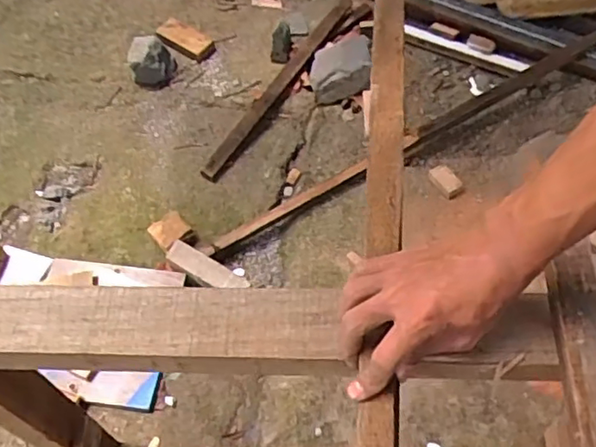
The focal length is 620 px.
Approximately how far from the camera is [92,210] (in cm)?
119.7

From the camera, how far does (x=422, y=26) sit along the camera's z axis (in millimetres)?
1345

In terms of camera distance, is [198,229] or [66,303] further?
[198,229]

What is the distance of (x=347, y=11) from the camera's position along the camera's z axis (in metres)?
1.40

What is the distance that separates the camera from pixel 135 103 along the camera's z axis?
4.320 ft

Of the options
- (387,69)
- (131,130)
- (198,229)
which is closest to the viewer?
(387,69)

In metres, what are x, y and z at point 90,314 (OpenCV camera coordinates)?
(-0.172, 0.075, 0.513)

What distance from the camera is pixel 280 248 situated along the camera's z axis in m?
1.16

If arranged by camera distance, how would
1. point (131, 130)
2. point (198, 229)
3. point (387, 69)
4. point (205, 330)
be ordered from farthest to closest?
point (131, 130) → point (198, 229) → point (387, 69) → point (205, 330)

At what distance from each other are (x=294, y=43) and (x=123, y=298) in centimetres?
95.0

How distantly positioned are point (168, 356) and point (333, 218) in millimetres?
697

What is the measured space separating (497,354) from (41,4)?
1373 mm

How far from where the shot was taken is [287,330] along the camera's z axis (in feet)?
1.63

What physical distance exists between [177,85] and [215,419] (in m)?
0.71

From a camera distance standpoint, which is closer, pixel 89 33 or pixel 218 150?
pixel 218 150

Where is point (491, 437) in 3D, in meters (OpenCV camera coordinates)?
(0.293, 0.324, 0.937)

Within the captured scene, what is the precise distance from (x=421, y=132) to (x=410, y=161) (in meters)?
0.06

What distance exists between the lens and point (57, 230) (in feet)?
3.85

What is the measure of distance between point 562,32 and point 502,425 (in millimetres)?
869

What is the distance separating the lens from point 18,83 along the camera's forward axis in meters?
1.34

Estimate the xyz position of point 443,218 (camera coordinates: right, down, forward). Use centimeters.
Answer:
(26.8, -0.9, 114.4)

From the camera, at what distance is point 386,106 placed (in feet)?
1.90

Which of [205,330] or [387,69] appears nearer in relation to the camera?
[205,330]
